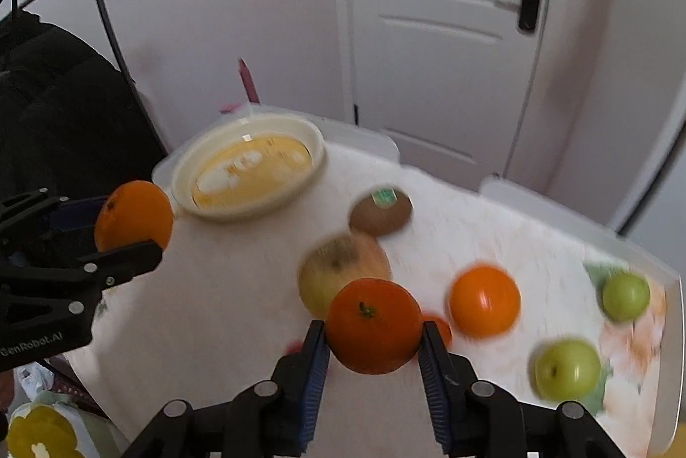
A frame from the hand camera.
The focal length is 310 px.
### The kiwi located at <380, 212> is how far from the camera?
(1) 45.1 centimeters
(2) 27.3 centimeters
(2) 27.3 centimeters

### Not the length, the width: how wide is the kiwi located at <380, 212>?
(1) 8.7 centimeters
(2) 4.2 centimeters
(2) 4.2 centimeters

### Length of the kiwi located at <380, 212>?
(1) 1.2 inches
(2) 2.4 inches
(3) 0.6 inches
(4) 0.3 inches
(2) 2.4 inches

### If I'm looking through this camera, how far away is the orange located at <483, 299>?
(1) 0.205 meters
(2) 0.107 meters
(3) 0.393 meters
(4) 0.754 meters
(1) 0.205 meters

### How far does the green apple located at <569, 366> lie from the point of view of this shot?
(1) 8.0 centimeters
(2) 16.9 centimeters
(2) 16.9 centimeters

